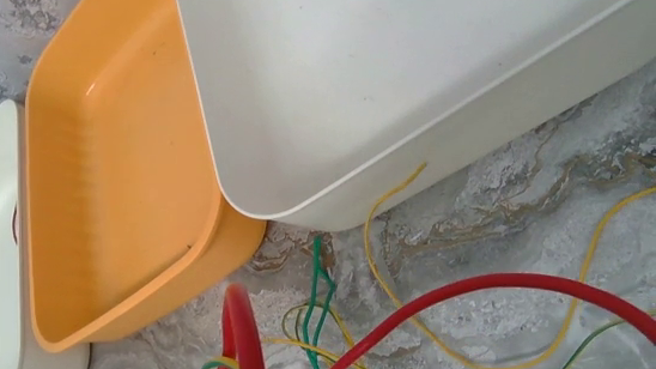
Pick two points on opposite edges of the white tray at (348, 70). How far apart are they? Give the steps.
Real size ≈ 22.7 cm
Edges: (200, 91), (595, 91)
Size in the image = 595 − 200 = 395 px
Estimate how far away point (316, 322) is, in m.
0.310
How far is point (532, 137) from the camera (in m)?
0.248
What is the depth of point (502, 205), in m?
0.251
